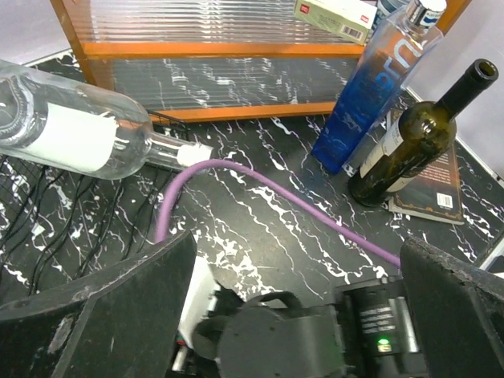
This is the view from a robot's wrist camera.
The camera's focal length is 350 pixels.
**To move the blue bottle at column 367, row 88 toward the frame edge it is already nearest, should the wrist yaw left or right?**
Left.

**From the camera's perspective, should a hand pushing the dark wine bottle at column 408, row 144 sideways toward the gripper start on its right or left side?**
Right.

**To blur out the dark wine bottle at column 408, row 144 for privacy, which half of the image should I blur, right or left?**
Right.

